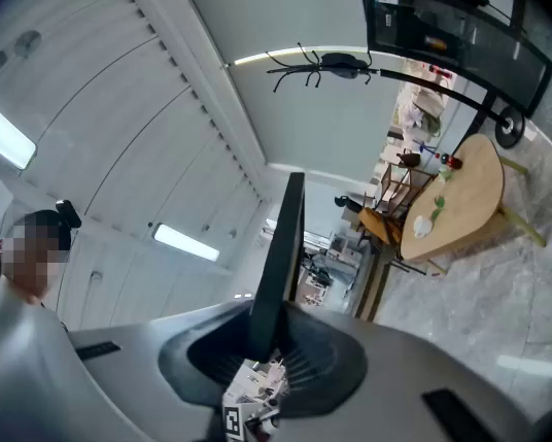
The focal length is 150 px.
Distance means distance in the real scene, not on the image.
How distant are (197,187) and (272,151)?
4.457ft

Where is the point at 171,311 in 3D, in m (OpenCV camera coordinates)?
(-1.768, 1.546, 2.080)

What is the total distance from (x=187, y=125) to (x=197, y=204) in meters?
1.096

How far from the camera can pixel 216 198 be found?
96.31 inches

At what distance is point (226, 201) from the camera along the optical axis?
105.61 inches

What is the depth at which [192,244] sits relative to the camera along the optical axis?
1775 mm

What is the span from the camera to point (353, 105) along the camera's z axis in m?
1.295

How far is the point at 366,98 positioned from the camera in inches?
45.74

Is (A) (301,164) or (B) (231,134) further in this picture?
(A) (301,164)

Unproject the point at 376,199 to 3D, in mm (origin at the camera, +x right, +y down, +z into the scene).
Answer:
(1192, -260, 1668)

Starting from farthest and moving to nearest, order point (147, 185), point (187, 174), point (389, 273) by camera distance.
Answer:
point (389, 273), point (187, 174), point (147, 185)

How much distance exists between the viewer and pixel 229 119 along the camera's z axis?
1838 mm

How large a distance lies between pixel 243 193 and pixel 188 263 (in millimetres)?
1675

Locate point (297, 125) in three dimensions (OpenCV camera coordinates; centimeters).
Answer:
(28.3, -124.5, 183.5)

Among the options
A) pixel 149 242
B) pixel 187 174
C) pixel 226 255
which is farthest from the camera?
pixel 226 255

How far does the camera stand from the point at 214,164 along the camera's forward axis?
2.191 m

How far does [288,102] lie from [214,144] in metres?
1.200

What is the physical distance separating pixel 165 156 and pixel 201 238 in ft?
4.534

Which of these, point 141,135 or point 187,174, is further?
point 187,174

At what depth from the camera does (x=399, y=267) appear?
1589mm

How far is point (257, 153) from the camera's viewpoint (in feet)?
8.338

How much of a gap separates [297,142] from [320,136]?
387 mm

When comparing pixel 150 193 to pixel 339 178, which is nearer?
pixel 150 193
